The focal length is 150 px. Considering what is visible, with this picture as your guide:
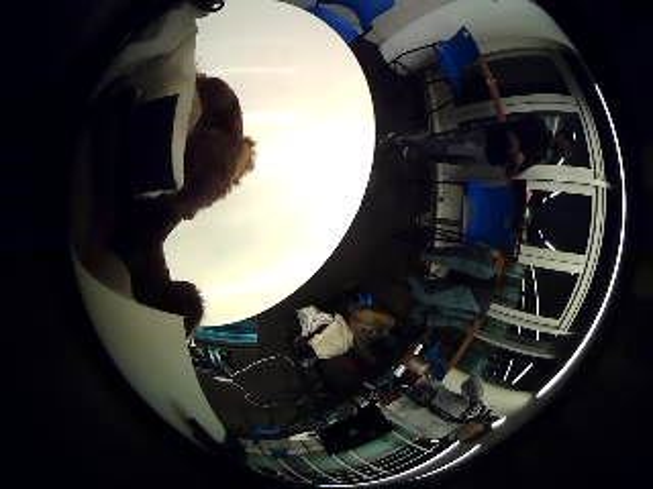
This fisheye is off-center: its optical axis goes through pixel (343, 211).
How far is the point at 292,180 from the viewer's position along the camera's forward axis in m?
0.338

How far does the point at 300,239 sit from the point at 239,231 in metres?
0.144

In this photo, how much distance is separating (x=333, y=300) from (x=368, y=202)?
0.974 meters

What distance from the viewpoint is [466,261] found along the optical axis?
35.48 inches

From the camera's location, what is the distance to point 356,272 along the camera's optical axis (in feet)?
4.570

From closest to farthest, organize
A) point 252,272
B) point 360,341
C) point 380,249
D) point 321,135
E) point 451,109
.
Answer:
point 252,272 → point 321,135 → point 360,341 → point 380,249 → point 451,109

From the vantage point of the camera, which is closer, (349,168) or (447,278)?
(349,168)

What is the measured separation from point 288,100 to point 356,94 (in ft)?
0.689

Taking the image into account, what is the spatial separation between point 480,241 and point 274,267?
1.457 meters

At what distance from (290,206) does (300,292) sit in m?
1.060

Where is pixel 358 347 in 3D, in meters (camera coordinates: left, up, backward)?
(-0.110, -1.265, -1.071)

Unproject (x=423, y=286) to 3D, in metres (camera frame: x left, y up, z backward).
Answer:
(-0.618, -0.620, -1.053)

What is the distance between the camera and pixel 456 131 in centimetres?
147.7

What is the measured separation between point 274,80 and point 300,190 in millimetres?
288

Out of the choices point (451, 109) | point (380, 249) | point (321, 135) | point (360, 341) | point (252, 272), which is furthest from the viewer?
point (451, 109)

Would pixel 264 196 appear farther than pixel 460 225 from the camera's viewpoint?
No

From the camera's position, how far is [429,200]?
1.982 meters

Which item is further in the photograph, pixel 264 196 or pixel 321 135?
pixel 321 135

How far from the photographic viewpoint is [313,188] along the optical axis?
1.198ft

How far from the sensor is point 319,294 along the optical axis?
3.939 feet

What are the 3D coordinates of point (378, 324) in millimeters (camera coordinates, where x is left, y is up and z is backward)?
(-239, -856, -933)

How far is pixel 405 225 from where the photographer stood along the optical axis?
172.6 centimetres

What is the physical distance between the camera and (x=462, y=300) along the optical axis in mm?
790
